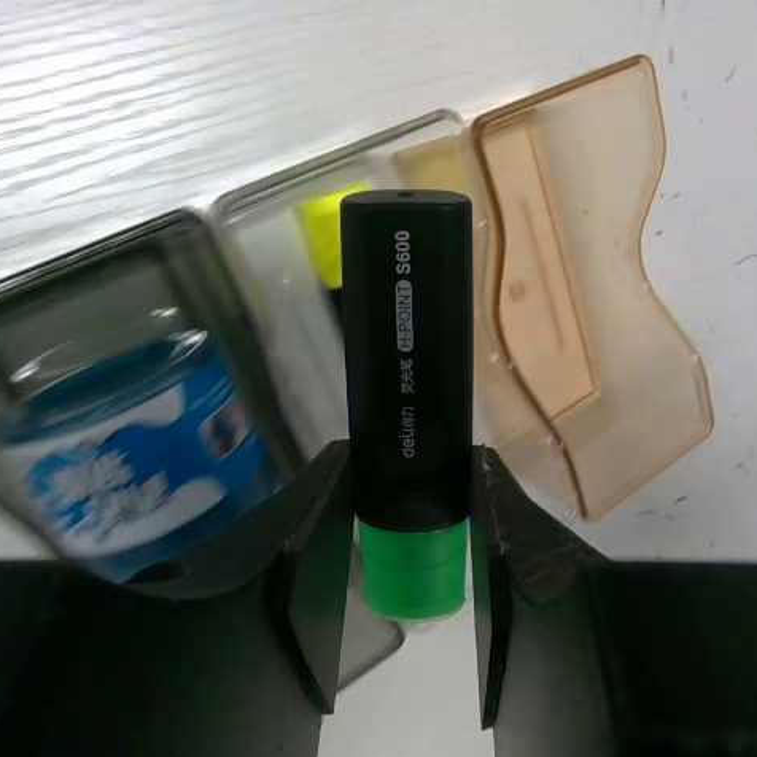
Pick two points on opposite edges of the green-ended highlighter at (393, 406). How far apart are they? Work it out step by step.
Actual size ≈ 2.4 cm
Endpoints: (349, 406), (471, 406)
Apparent size = 471 - 349 = 122 px
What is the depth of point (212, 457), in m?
0.173
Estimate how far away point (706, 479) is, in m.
0.391
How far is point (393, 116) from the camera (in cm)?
24.1
